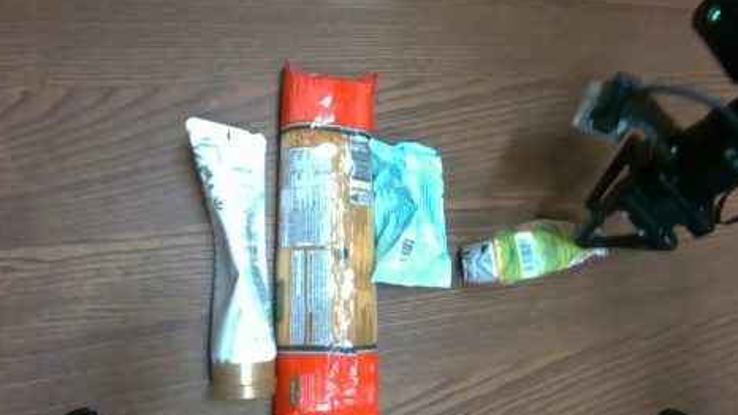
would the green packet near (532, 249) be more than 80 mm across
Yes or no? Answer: No.
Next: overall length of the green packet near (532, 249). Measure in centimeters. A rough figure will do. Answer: Roughly 10 cm.
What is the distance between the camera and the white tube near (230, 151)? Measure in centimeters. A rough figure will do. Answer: Roughly 40 cm.
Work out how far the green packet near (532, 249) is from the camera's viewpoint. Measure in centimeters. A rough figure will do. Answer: Roughly 44 cm.
